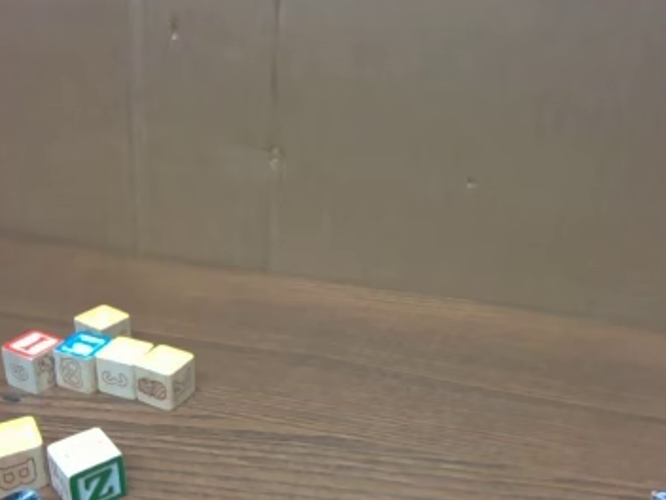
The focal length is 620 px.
Query: I'm wondering whether the white-and-red printed wooden cube at x=29, y=360 is less wide than 0.08m.
Result: yes
Query: What is the depth value of the white-and-red printed wooden cube at x=29, y=360? I need it in m. Reply in plain English.
Result: Depth: 0.415m.
